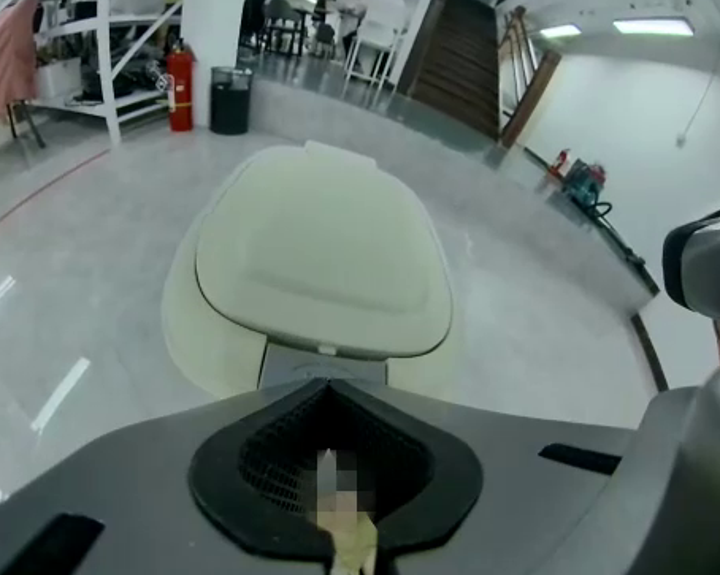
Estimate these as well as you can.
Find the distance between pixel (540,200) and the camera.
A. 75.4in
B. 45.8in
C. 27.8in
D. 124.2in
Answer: B
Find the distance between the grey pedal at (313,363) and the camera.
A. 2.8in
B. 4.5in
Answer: B
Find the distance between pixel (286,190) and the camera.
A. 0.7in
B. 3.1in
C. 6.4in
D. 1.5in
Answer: C
